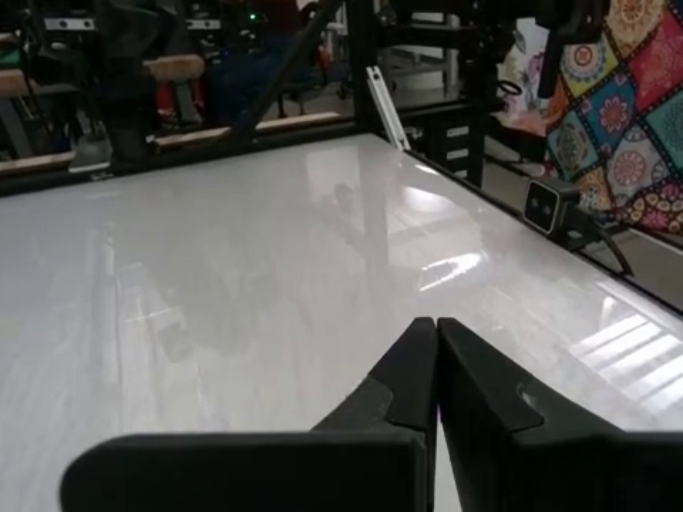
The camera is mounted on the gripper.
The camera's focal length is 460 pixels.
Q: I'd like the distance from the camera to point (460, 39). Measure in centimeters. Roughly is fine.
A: 75 cm.
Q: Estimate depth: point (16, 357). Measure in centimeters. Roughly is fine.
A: 36 cm.
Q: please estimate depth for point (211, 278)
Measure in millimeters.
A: 433 mm.
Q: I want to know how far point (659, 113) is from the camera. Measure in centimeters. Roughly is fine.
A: 185 cm.
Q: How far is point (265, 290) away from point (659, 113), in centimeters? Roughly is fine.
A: 214 cm.
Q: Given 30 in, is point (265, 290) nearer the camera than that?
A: Yes.
